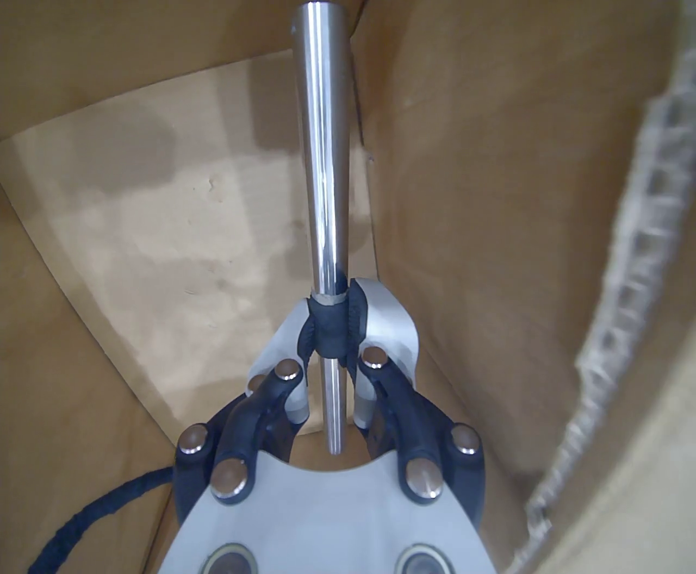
Can you tell if point (81,370) is closer to the camera than the rod at (320,162)? Answer yes or no.
Answer: no
Which is farther out, point (320,43) or point (104,234)?
Answer: point (104,234)
From this vantage point, how far off is point (265,260)? Report lengths in cm.
Answer: 18.0 cm
Could you check which is nearer to the camera, point (238,185) or point (194,66)?
Answer: point (194,66)
How far off is point (366,181) from whoever took this picture? Report lengths in cm.
Answer: 15.8 cm
